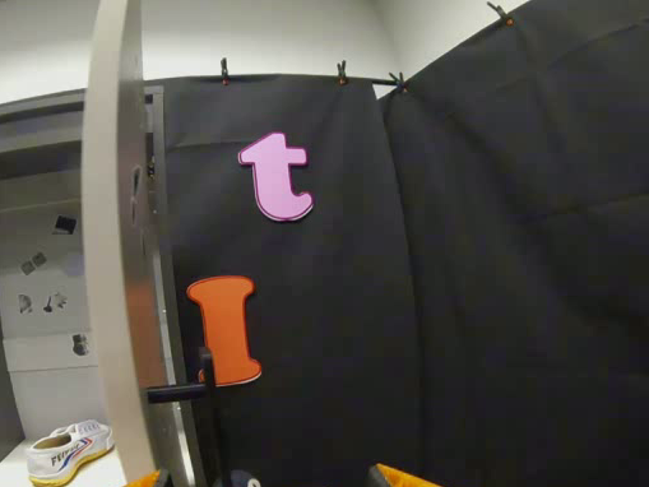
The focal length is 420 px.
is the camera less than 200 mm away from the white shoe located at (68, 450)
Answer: No
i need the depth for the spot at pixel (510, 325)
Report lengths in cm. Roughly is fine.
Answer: Close to 106 cm.
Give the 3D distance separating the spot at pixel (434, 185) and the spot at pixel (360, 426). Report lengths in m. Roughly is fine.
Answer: That's roughly 0.90 m.
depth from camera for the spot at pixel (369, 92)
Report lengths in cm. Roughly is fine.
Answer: It's roughly 144 cm from the lens.
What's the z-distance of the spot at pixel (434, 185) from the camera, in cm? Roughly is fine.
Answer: That's 130 cm.
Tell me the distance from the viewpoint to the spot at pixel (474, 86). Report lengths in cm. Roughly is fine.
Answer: About 111 cm.
